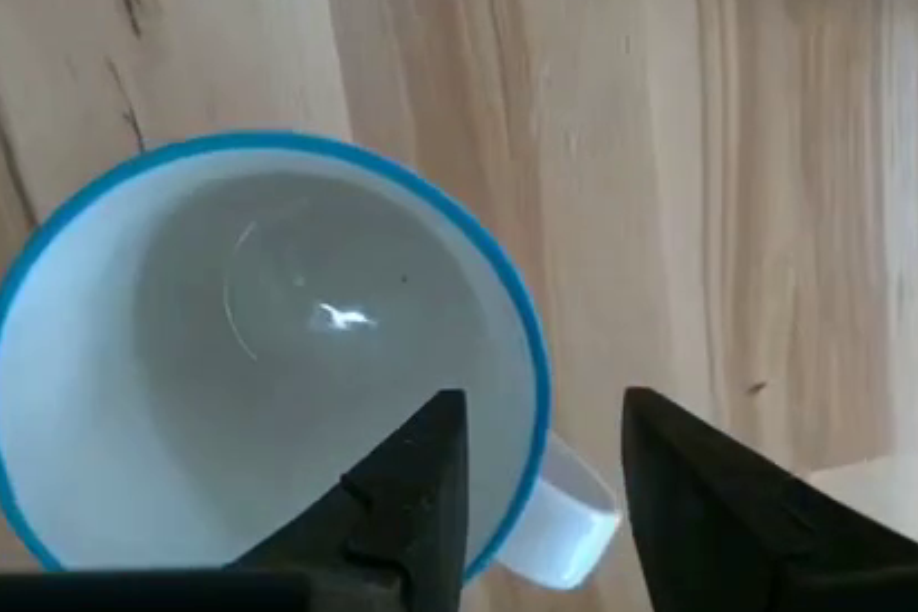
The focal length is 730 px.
how far the white handle from gripper fingers
3.6 cm
